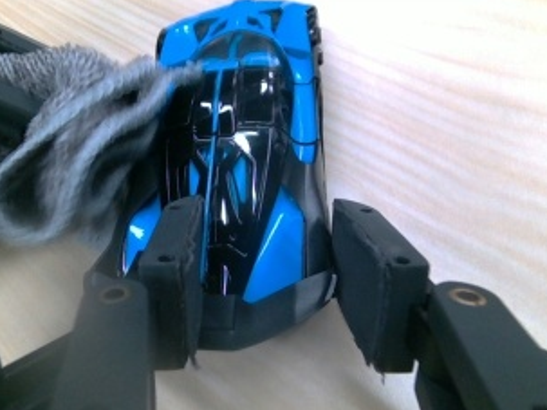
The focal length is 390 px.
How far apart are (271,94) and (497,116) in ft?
0.301

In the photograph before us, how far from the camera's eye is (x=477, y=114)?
0.493ft

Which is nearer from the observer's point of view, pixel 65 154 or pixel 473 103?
pixel 65 154

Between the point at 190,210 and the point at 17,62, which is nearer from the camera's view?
the point at 190,210

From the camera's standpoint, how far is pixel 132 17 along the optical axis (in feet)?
0.675

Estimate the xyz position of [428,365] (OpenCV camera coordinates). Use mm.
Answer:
(27, 28, 71)

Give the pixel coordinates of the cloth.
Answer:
(33,145)

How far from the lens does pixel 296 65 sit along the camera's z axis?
0.123 metres

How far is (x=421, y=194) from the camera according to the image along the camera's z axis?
0.138m

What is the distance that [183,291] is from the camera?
69mm

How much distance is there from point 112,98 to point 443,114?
0.387 feet

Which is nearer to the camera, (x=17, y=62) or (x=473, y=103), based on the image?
(x=17, y=62)

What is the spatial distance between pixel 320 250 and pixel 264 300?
1.8 centimetres

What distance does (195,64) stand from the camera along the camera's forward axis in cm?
12.0

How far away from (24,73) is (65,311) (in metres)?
0.083

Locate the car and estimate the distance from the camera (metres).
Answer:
[250,107], 0.103 metres

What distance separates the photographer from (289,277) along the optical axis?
90 millimetres

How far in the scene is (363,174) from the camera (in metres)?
0.144

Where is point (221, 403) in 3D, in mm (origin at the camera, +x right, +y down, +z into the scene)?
(-16, 58, 113)
